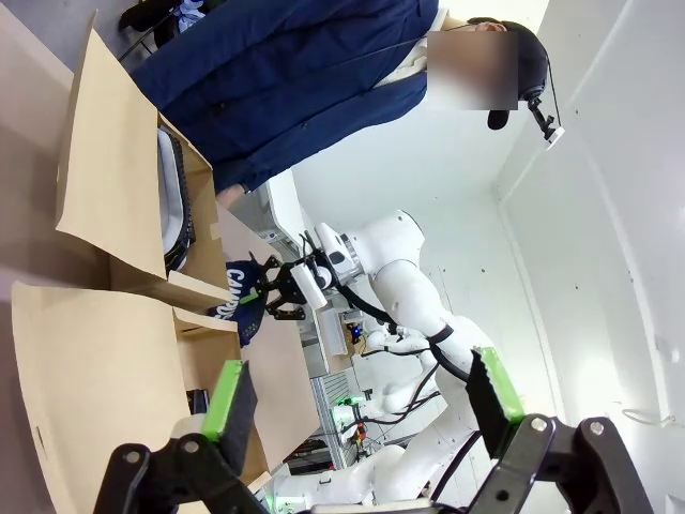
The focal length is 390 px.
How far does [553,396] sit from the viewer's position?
2926mm

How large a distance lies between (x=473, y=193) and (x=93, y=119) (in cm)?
373.0

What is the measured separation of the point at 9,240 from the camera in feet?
0.862

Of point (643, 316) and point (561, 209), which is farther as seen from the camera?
point (561, 209)

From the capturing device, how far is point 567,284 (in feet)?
8.642

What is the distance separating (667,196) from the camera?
4.771 ft

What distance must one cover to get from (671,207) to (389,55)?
5.800 feet

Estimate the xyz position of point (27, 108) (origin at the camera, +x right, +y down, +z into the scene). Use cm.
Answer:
(-34.3, -16.7, 29.7)

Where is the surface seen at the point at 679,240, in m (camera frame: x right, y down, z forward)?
(1.697, -0.112, 1.424)

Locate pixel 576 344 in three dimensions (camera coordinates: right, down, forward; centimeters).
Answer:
(182.3, 63.5, 260.3)

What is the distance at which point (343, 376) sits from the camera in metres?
2.730

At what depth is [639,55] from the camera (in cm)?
134.4

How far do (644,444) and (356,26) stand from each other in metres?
2.729

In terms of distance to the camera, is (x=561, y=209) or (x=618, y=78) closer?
(x=618, y=78)

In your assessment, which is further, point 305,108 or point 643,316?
point 643,316

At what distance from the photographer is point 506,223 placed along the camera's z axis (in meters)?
3.514

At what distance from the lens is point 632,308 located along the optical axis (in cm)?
189.4

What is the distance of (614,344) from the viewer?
6.914 ft

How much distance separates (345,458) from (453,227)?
238.1cm

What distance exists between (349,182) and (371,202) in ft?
1.302

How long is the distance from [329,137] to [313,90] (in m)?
0.139

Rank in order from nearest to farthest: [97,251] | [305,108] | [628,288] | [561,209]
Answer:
[97,251] → [305,108] → [628,288] → [561,209]

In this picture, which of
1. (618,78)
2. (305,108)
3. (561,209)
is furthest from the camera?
(561,209)
